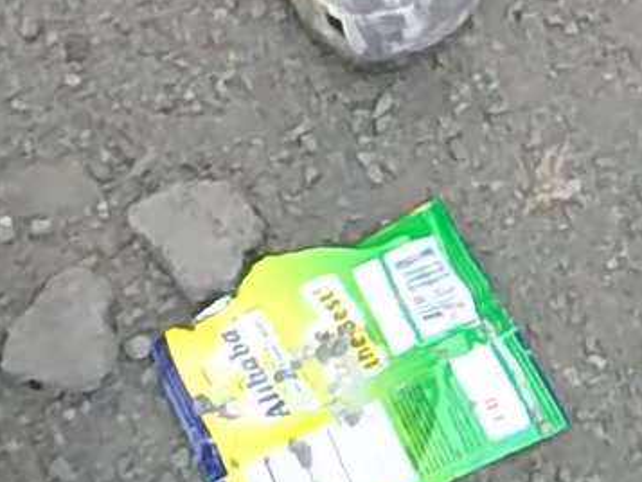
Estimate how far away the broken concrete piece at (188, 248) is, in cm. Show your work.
Edge pixels: (155, 193), (231, 290)
Physical size ≈ 6.1 cm
Size in pixels = √((231 - 155)² + (290 - 193)²) = 123 px
Focal length ≈ 1170 px
Depth = focal length × physical size / size in pixels = 1170 × 6.1 / 123 = 58.0 cm
